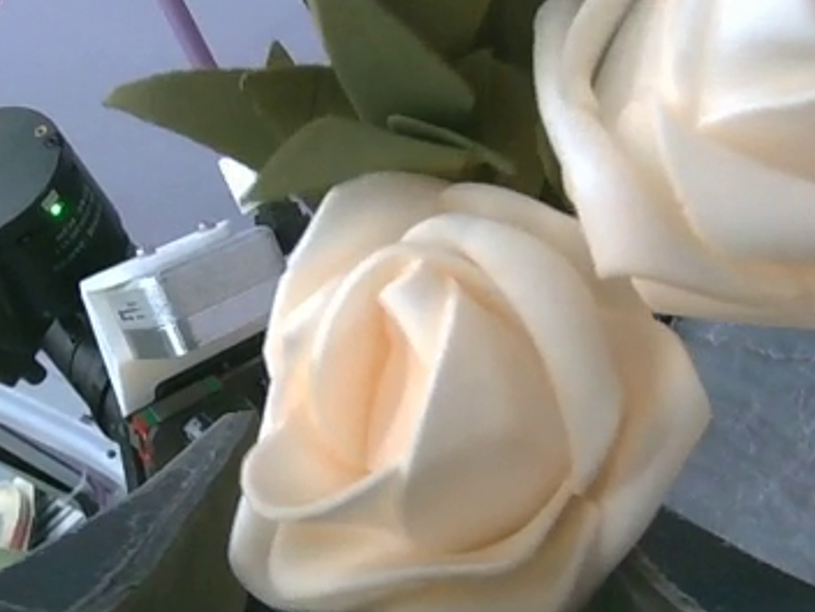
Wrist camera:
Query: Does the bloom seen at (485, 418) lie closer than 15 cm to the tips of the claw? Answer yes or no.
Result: Yes.
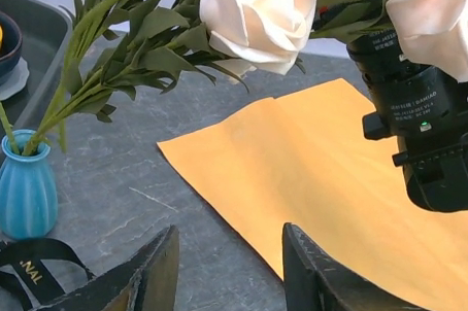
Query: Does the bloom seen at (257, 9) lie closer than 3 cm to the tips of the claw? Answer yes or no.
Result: No.
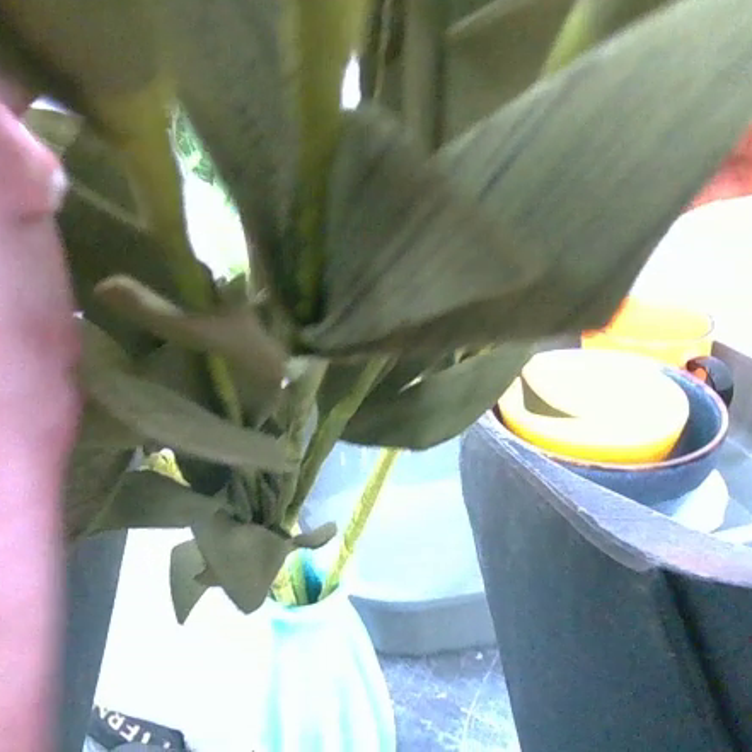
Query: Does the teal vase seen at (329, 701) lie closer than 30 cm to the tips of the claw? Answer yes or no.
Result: Yes.
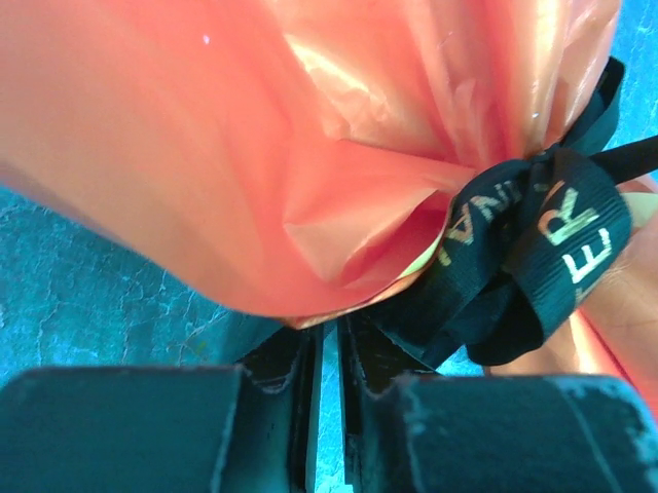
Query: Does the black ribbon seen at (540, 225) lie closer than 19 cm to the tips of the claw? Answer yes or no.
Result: Yes.
